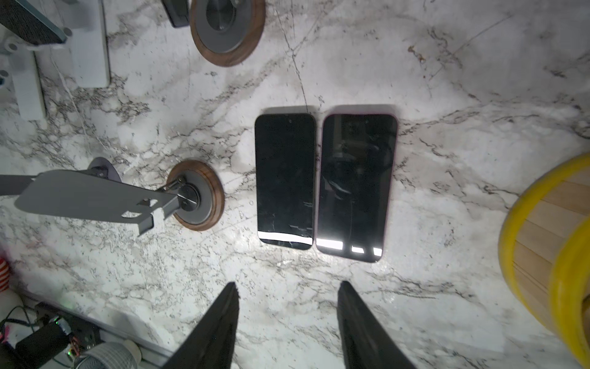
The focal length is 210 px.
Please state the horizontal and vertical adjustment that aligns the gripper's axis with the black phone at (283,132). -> left: 0.2 in; up: 1.1 in
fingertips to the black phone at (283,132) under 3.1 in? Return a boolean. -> false
